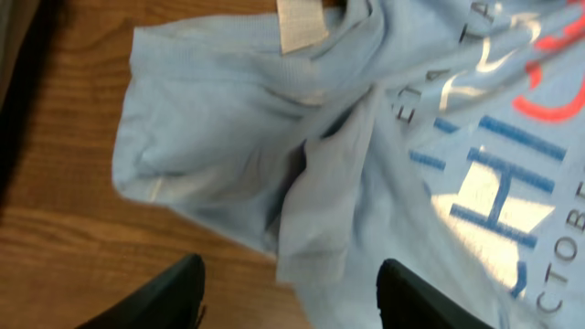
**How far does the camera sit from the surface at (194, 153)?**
0.173 m, roughly.

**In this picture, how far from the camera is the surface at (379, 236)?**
The surface at (379, 236) sits about 0.164 m away.

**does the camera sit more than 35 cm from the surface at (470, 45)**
Nope.

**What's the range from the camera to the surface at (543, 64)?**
0.175 m.

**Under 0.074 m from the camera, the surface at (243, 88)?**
Nope.

